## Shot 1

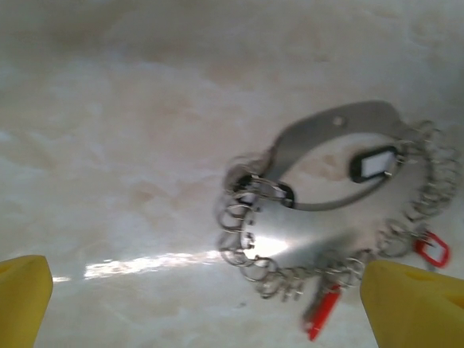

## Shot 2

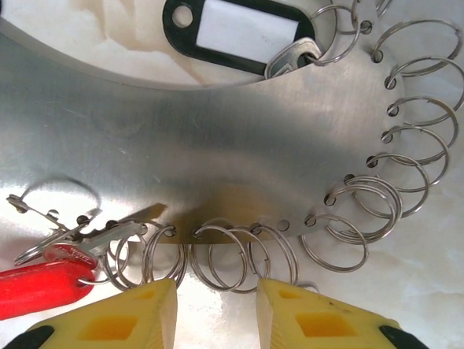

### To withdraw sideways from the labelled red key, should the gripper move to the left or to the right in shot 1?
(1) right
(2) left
2

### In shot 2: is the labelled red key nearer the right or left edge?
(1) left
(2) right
1

